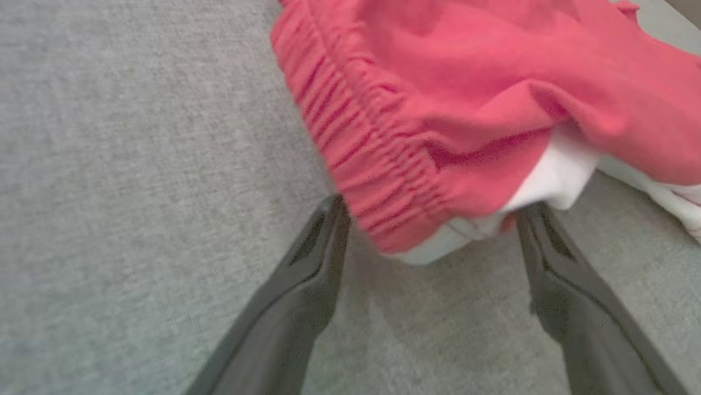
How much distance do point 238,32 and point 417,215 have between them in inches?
3.95

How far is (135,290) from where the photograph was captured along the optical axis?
0.318 feet

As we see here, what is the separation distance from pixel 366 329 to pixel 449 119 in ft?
0.182

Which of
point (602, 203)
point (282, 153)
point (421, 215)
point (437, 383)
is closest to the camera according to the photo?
point (421, 215)

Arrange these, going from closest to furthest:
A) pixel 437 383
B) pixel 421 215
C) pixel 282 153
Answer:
pixel 421 215
pixel 437 383
pixel 282 153

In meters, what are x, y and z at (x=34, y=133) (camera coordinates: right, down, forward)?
(-0.072, -0.015, 0.109)

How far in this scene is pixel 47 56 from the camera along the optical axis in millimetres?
121

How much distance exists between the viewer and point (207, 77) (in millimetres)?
132

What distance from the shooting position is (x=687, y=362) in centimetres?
12.9

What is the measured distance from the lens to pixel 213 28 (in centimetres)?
14.4

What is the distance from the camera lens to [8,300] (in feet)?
0.296

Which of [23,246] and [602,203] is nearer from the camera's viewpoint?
[23,246]

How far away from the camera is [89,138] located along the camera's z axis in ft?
0.366

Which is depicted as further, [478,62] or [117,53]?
[117,53]

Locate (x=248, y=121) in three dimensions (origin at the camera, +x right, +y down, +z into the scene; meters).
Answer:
(-0.028, -0.022, 0.127)

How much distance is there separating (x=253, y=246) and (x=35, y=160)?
0.051 metres

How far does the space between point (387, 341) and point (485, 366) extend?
2.8cm

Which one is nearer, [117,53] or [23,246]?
[23,246]

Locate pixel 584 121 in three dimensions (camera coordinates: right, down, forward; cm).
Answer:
(5.5, -1.8, 9.0)

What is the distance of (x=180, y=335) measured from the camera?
95 millimetres

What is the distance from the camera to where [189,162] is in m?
0.115

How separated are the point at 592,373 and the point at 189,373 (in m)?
0.075

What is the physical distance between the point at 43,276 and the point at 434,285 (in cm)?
8.6
